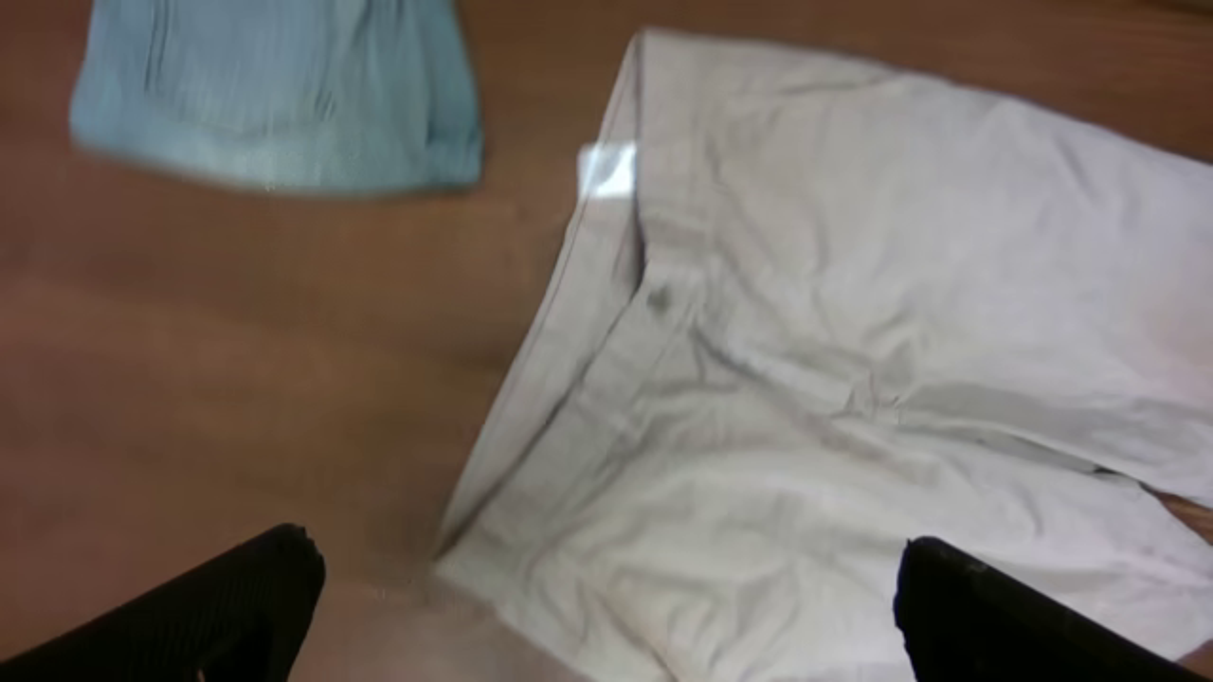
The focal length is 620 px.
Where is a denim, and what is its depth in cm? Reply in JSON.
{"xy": [292, 95], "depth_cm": 41.1}
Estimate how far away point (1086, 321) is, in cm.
45.7
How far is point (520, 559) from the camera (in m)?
0.42
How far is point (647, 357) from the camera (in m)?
0.44
